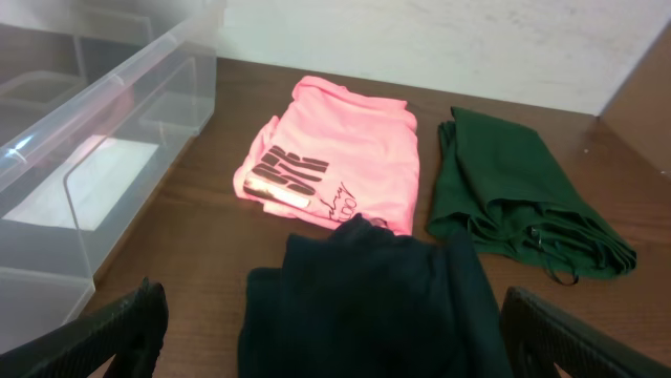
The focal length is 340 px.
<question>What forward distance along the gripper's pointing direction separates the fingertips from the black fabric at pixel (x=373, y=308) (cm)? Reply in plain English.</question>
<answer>11.3 centimetres or so.</answer>
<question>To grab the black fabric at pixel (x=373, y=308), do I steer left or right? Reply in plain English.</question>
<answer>For the black fabric at pixel (x=373, y=308), it's right.</answer>
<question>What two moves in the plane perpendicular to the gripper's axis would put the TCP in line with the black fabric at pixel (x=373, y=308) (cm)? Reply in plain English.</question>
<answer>Move the gripper 2.9 centimetres to the right and 10.7 centimetres down.</answer>
